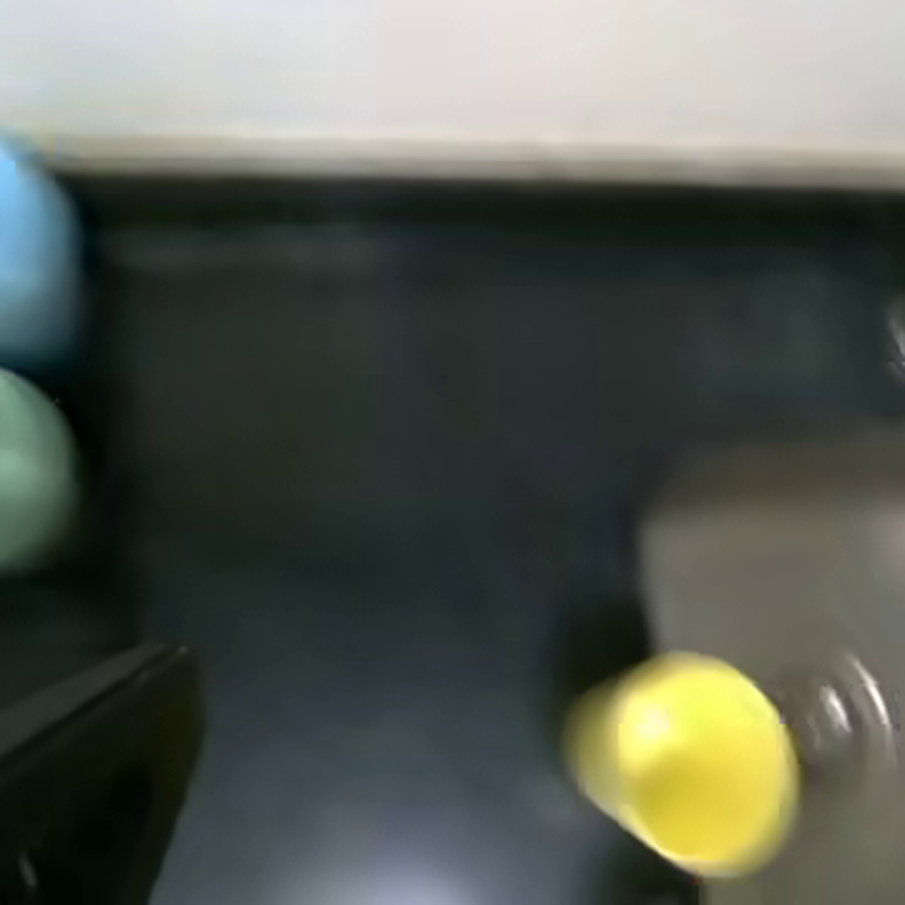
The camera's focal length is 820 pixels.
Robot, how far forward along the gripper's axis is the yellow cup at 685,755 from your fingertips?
Approx. 16.9 cm.
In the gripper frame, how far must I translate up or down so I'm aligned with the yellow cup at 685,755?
Shift 17.7 cm down.
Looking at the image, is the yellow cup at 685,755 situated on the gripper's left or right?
I'm going with right.
